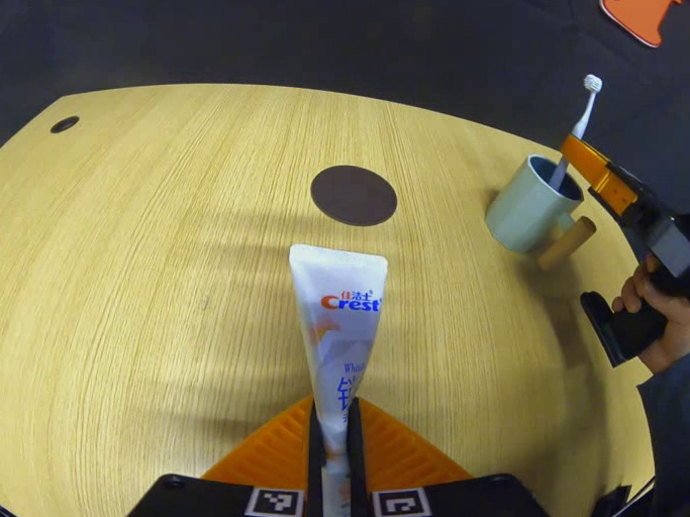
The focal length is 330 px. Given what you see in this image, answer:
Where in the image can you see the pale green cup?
[532, 203]

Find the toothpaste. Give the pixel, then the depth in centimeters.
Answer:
(339, 318), 13.3 centimeters

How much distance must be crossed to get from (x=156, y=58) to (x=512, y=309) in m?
0.83

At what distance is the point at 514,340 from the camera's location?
30.9 centimetres

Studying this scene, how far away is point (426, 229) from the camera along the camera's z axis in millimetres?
388

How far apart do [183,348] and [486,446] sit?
29.4cm

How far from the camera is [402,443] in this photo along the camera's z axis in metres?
0.10

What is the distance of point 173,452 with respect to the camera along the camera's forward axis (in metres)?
0.19

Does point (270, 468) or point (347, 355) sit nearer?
point (270, 468)

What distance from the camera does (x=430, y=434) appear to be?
0.23 m

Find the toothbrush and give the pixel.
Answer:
[577,128]

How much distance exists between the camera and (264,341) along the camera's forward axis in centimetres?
26.5

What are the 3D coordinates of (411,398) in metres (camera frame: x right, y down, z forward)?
(0.059, 0.138, 0.253)

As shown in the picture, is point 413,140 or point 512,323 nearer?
point 512,323

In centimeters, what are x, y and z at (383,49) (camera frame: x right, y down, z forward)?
(7.9, -46.2, 50.5)

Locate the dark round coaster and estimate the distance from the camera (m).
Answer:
[354,195], 0.399 m

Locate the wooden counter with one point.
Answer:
[92,298]

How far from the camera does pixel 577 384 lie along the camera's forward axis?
0.937ft

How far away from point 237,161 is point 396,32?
0.41 meters

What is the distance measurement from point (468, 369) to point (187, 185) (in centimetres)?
40.4

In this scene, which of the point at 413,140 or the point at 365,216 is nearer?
the point at 365,216

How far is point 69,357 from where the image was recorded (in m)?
0.21
